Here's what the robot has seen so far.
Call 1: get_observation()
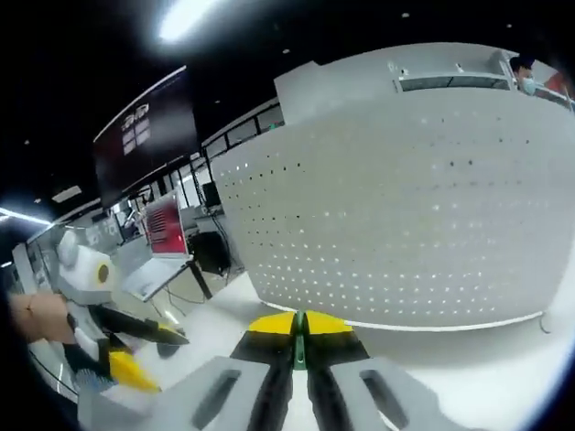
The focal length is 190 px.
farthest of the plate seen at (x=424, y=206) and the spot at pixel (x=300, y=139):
The spot at pixel (x=300, y=139).
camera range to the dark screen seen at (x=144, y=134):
50 cm.
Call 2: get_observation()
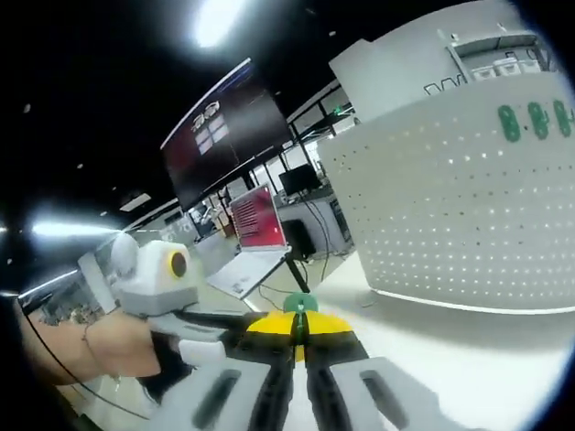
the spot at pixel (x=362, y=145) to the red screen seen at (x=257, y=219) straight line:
54 cm.
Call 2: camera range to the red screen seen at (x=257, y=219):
76 cm.
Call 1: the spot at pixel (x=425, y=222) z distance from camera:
20 cm.
